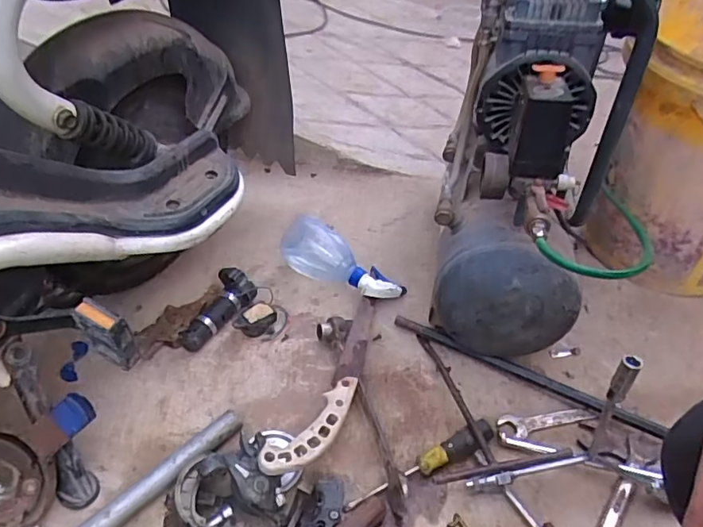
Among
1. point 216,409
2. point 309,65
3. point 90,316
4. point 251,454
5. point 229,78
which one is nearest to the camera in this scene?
point 90,316

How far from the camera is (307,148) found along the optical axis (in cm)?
108.2

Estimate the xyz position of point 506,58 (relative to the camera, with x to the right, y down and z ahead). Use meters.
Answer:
(0.171, -0.227, 0.591)

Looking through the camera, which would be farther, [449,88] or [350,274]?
[449,88]

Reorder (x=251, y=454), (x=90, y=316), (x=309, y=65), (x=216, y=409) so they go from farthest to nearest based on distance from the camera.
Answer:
(x=309, y=65) → (x=216, y=409) → (x=251, y=454) → (x=90, y=316)

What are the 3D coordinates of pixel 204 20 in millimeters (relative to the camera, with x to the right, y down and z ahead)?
(-210, -347, 755)

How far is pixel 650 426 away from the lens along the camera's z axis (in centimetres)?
63.8

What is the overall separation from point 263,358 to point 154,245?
0.23 metres

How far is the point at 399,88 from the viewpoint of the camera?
1.36m

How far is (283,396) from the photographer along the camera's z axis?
0.69 metres

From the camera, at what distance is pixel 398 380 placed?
712 mm

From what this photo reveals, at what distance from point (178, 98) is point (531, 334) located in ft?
1.78

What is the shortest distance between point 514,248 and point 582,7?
0.26 metres

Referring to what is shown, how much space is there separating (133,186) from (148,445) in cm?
30.7

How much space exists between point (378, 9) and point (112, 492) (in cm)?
160.5

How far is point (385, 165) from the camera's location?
110.8cm

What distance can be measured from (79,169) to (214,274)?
332 millimetres

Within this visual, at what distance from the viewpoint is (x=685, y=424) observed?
1.300 feet

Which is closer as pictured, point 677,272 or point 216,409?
point 216,409

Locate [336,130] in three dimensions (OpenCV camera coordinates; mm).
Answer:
(-33, -284, 1134)

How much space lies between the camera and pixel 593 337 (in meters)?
0.76

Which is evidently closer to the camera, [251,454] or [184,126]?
[251,454]

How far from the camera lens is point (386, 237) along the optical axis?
3.093 feet
